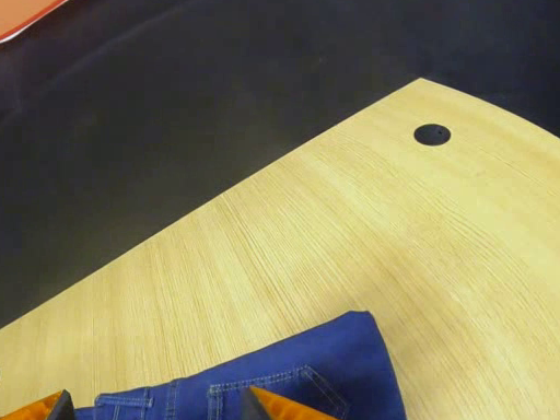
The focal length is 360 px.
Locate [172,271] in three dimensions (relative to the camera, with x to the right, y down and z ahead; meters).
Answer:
(-0.145, 0.096, 0.452)

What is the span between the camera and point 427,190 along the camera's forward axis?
0.405m

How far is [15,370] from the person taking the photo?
1.292ft

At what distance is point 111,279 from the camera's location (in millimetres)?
485

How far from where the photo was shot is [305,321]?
1.097 ft

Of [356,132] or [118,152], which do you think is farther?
[356,132]

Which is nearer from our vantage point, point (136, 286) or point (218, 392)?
point (218, 392)

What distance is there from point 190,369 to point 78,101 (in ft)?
1.202

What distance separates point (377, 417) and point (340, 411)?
0.100 ft

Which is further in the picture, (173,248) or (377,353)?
(173,248)

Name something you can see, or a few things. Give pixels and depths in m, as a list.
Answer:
- table [429,261]: 0.337 m

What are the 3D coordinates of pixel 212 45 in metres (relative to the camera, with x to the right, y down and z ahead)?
(-0.062, -0.228, 0.381)

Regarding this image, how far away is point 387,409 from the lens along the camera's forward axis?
21.6 cm

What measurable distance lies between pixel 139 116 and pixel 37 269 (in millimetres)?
324

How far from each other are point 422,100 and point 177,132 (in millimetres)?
412

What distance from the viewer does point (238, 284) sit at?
1.310 feet

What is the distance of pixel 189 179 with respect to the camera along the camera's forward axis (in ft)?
1.614

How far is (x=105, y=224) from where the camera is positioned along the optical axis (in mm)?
463
